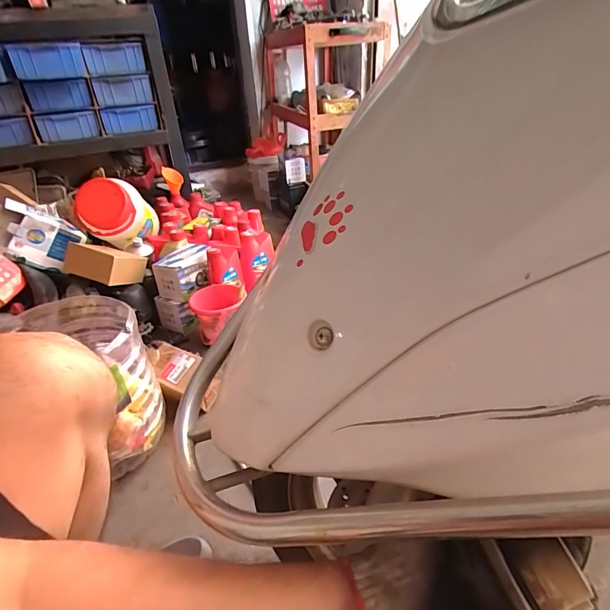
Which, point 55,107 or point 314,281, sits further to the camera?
point 55,107

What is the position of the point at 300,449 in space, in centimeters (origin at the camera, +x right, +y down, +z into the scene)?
(-0.3, 9.0, 24.5)

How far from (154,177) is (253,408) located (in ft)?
6.934

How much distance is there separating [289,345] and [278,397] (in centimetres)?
3.5

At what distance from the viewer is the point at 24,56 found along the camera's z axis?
3.957ft

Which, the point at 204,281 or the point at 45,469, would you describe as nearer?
the point at 45,469

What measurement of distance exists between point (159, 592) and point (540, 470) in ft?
0.799

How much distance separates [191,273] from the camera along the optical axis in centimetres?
112.0

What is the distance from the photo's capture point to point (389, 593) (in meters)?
0.266

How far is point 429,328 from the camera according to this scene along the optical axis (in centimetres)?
20.9

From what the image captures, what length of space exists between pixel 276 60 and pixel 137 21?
1039 millimetres

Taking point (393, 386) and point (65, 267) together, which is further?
point (65, 267)

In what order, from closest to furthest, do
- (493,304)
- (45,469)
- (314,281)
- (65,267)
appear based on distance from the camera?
(493,304) → (314,281) → (45,469) → (65,267)

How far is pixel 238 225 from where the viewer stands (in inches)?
52.25

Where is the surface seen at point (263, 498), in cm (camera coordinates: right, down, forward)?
(-7.3, 33.6, 68.5)

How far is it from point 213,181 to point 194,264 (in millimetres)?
1493

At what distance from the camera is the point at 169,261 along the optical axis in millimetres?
1156

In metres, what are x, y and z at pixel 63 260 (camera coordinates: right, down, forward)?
(-0.653, -0.121, 1.067)

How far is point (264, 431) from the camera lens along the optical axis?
26.0 cm

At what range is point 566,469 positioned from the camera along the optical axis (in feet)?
0.676

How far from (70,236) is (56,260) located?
0.075 metres

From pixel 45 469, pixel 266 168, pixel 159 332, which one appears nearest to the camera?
pixel 45 469

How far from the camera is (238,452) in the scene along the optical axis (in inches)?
10.76
